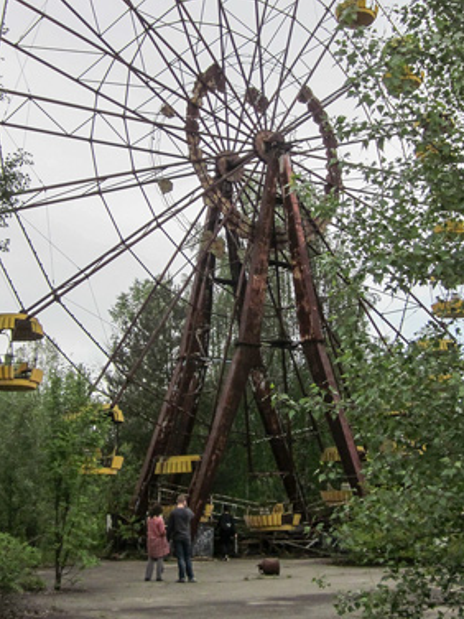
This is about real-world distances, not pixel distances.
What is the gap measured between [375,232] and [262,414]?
1766cm

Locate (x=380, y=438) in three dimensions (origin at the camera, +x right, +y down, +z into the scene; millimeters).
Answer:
(868, 753, 4666)

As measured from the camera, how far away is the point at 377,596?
495 cm

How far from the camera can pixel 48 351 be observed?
46191 mm

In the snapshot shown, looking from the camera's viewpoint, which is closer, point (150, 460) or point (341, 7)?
point (341, 7)

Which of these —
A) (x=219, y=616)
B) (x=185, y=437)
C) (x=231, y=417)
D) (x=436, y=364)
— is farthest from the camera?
(x=185, y=437)

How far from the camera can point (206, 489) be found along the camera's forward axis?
17466 millimetres

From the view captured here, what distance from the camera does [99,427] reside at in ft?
41.4

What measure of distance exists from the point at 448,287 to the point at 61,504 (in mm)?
8986

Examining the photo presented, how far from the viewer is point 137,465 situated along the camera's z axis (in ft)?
94.2

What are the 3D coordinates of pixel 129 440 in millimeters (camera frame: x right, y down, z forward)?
(-4287, 5447, 32984)

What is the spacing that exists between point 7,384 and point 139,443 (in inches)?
670

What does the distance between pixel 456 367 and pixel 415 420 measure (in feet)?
1.21

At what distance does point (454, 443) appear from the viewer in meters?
4.16

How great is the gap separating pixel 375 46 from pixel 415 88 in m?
0.42

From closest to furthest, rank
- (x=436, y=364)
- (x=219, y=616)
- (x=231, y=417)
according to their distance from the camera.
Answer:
(x=436, y=364) < (x=219, y=616) < (x=231, y=417)

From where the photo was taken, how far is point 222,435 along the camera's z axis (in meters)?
17.7

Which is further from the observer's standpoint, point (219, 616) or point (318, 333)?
point (318, 333)

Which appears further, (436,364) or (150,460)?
(150,460)

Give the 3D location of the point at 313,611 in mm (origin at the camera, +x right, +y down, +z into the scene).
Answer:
(982, 3649, 9673)

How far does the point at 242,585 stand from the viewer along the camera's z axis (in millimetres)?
13056

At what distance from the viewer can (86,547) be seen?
12378mm

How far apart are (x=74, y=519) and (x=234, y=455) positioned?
21.6 metres
